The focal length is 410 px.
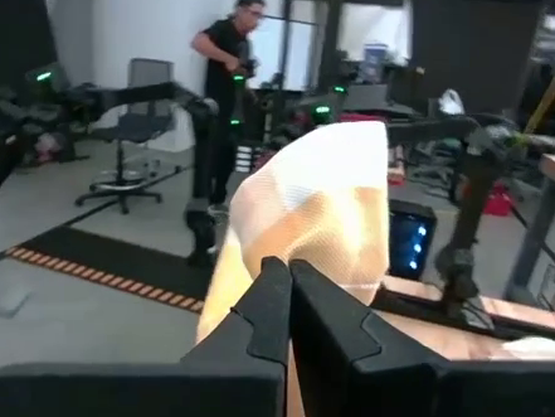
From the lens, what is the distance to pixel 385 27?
4174 millimetres

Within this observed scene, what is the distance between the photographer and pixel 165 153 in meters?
4.351

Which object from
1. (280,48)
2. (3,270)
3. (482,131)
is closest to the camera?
(482,131)

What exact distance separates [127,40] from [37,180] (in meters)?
1.605

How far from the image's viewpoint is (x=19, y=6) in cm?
258.8

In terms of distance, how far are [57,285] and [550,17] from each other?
479.2cm

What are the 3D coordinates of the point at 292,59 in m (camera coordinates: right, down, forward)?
(0.127, -1.311, 3.628)

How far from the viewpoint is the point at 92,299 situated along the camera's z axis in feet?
6.686

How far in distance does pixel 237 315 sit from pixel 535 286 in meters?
2.245

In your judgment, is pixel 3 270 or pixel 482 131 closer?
pixel 482 131

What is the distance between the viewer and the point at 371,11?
420.0cm

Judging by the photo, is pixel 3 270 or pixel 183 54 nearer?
pixel 3 270

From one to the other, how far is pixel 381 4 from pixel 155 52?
7.745 ft

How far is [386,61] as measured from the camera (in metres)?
3.648

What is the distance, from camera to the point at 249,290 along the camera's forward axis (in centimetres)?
8.5

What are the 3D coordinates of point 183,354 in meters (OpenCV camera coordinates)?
(-0.410, 0.631, 1.750)

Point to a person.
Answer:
[229,85]

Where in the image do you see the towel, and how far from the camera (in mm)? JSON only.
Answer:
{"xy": [305, 223], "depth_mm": 119}

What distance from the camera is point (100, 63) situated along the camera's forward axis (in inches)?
158.57
